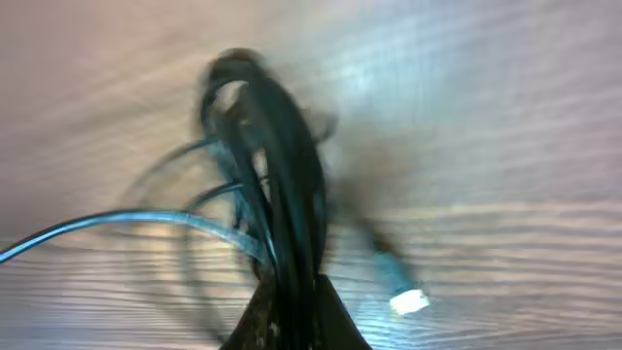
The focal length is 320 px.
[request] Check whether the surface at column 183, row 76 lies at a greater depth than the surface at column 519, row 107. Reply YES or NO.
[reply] YES
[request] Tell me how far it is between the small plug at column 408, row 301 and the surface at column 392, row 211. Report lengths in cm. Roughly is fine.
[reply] 6 centimeters
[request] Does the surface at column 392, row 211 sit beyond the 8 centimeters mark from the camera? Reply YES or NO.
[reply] YES
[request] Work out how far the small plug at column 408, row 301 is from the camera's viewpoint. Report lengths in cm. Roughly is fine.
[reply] 19 centimeters
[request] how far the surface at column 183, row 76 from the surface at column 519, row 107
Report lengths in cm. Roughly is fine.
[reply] 20 centimeters
